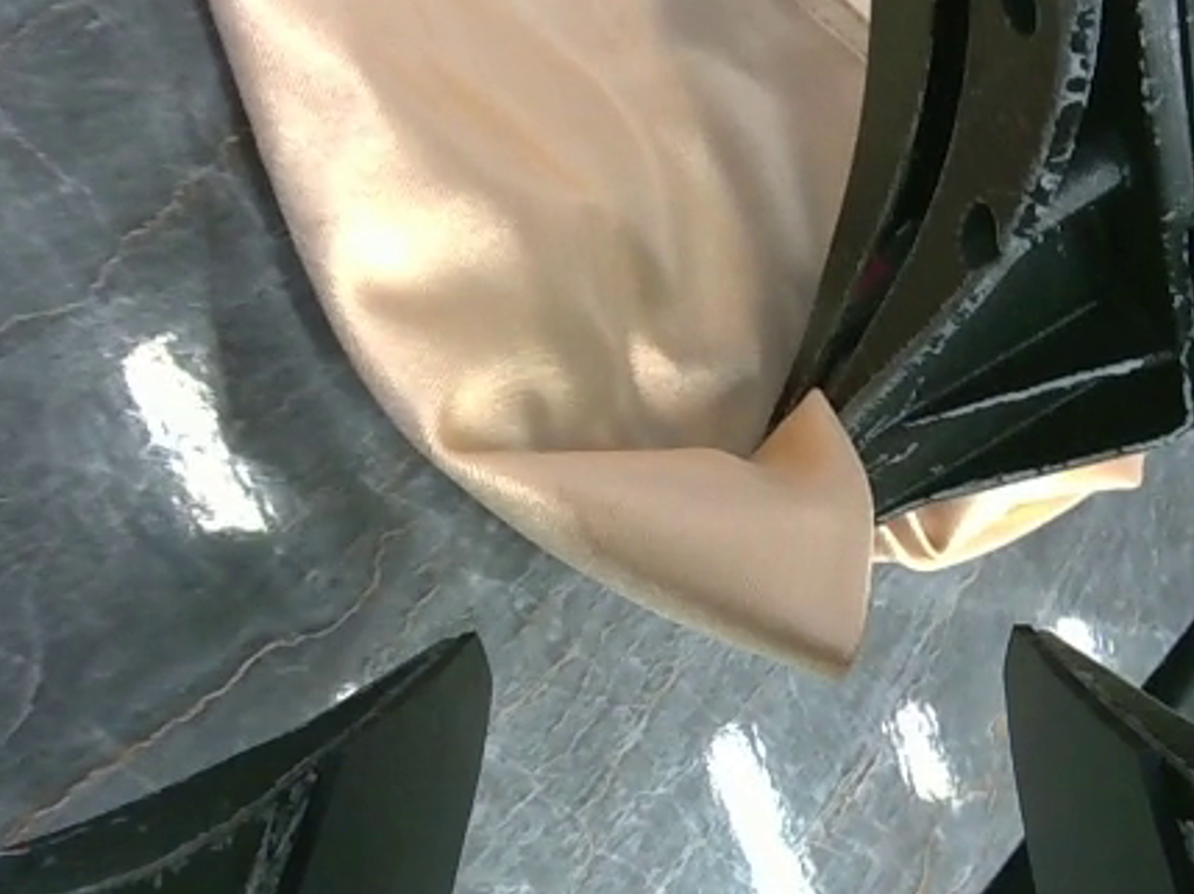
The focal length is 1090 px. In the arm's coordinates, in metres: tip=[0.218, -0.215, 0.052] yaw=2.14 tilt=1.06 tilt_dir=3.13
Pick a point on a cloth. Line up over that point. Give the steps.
Cloth: pixel (552, 90)
Spot straight below the gripper: (548, 624)
Offset right in the image ≈ 0.000 m
Offset up in the image ≈ 0.087 m
Image right, in the arm's axes = (cos(yaw), sin(yaw)) = (cos(2.14), sin(2.14)) = (-0.539, 0.842)
Image up, in the arm's axes = (-sin(yaw), cos(yaw)) = (-0.842, -0.539)
Move = offset right × image right + offset up × image up = 0.000 × (-0.539, 0.842) + 0.087 × (-0.842, -0.539) = (-0.073, -0.047) m
Goal = tip + move = (0.218, -0.215) + (-0.073, -0.047) = (0.145, -0.262) m
Length of the move = √((-0.073)² + (-0.047)²) = 0.087 m
Lined up before moving (within 0.02 m)? 0.087 ≥ 0.02, so no
